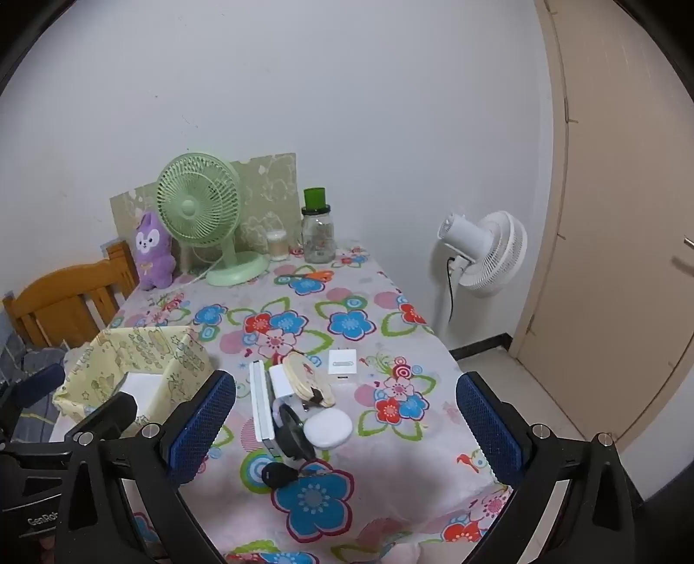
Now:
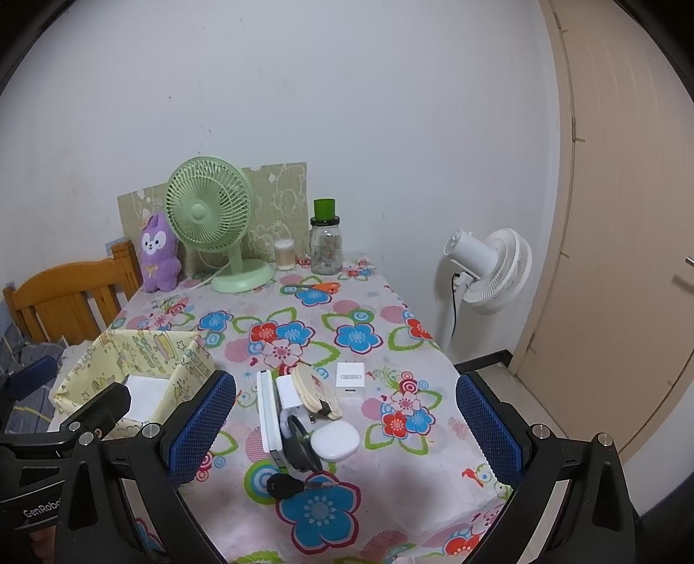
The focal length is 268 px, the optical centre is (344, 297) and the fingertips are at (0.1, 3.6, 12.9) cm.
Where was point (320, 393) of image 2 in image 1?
[312, 381]
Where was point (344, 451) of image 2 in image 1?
[337, 439]
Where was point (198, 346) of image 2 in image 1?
[190, 339]
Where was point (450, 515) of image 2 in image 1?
[446, 501]
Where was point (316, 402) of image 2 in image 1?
[308, 391]
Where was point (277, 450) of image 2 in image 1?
[269, 439]
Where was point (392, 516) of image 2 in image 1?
[385, 503]
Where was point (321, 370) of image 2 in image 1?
[314, 358]
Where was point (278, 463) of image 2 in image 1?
[272, 452]
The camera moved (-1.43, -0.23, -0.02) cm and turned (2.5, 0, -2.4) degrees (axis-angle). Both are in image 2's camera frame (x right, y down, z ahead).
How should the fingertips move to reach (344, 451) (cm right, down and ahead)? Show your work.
Same point in image 1: (337, 439)
Lens distortion: too large to triangulate
Depth ≈ 25.3 cm
Right of the camera ≈ 0.0 cm
Down from the camera ≈ 16.6 cm
From the fingertips = (right, down, depth) - fingertips = (0.0, 16.6, 25.3) - (0.1, 3.6, 12.9) = (-0.1, 13.0, 12.4) cm
Between the fingers? no
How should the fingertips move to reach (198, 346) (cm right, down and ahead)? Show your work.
Same point in image 1: (190, 339)
Lens distortion: too large to triangulate
Depth ≈ 29.1 cm
Right of the camera ≈ -18.1 cm
Down from the camera ≈ 6.1 cm
From the fingertips = (right, down, depth) - fingertips = (-18.1, 6.1, 29.1) - (0.1, 3.6, 12.9) = (-18.2, 2.5, 16.2) cm
Between the fingers? no
